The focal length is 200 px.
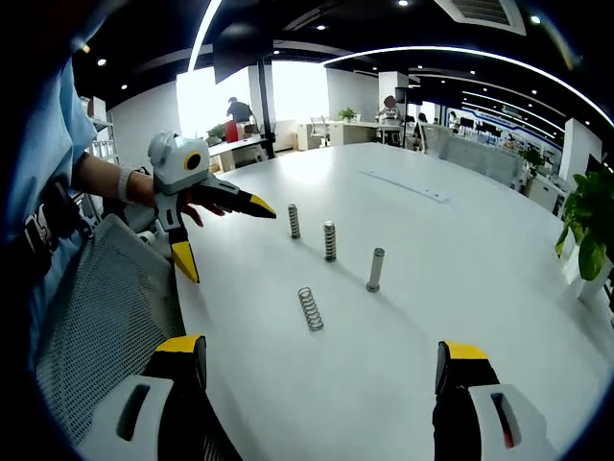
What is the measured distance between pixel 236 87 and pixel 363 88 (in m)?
3.183

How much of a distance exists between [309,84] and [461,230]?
194.82 inches

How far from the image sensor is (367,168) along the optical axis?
65.8 centimetres

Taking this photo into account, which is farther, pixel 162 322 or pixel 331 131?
pixel 331 131

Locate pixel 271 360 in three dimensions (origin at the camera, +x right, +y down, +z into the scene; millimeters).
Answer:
(-43, 115, 174)

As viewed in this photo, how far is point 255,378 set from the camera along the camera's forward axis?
157 millimetres

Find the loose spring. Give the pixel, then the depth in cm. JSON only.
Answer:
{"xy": [309, 307], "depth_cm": 22.0}

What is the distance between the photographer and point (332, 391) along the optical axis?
14.7cm

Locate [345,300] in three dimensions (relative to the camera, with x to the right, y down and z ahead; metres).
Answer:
(0.035, 0.066, 0.233)

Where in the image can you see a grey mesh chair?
(106, 307)

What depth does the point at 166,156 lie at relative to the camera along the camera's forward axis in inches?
7.07

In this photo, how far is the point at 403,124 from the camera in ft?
9.995

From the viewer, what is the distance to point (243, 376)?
15.9cm

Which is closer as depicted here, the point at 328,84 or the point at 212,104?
the point at 212,104

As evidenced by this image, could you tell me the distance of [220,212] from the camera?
314 millimetres

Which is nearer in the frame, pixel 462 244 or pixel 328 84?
pixel 462 244

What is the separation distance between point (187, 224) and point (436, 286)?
51.1 centimetres

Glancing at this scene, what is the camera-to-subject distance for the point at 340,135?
3.267m

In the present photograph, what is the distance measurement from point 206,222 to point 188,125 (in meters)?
4.246
